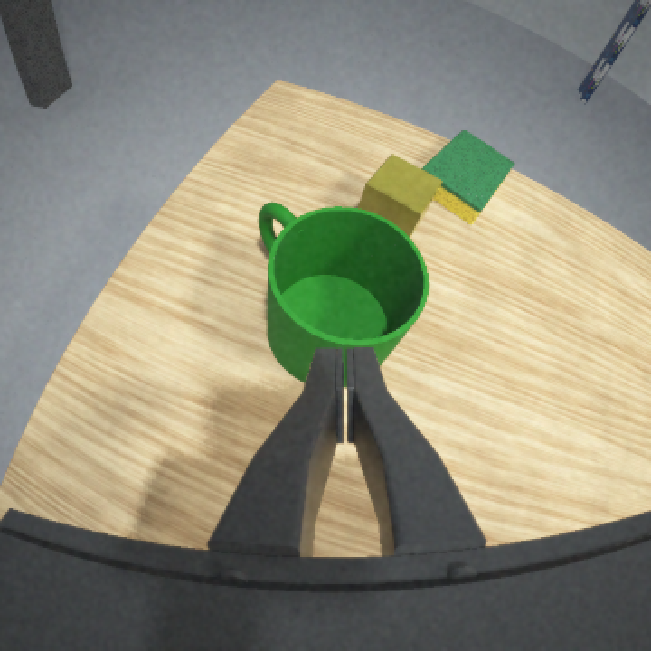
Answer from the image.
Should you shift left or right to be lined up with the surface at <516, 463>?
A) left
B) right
B
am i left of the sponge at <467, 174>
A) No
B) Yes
B
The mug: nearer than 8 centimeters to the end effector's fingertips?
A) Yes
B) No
B
